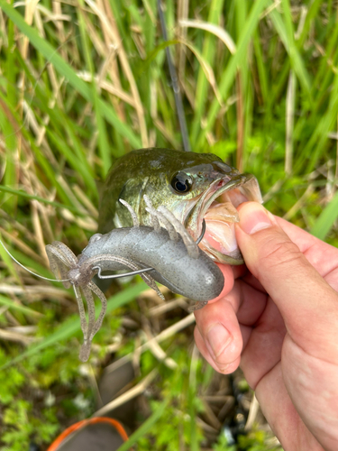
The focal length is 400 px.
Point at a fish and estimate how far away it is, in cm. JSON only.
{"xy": [179, 195], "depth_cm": 20.7}
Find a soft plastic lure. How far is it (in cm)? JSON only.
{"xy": [140, 257], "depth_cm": 16.7}
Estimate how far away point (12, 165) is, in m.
0.288
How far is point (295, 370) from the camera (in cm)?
20.8
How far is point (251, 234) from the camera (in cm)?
22.5
